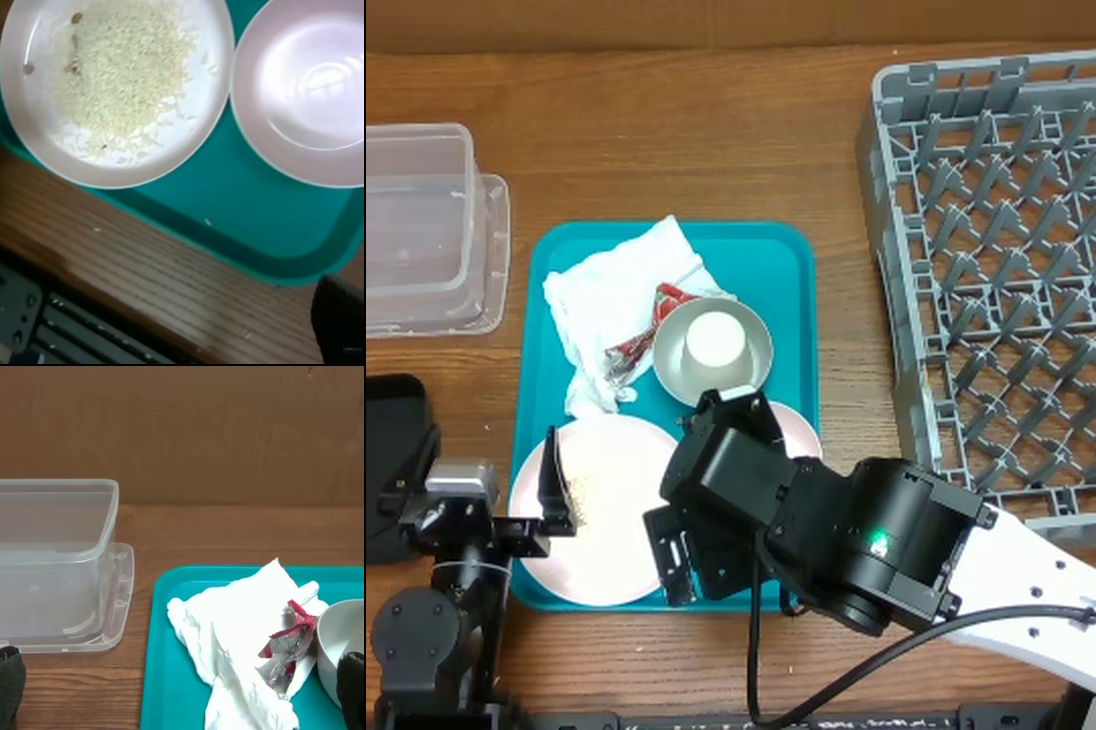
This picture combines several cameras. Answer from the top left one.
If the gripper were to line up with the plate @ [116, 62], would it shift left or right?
Going by the photo, left.

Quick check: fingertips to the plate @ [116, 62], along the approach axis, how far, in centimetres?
20.4 centimetres in the pointing direction.

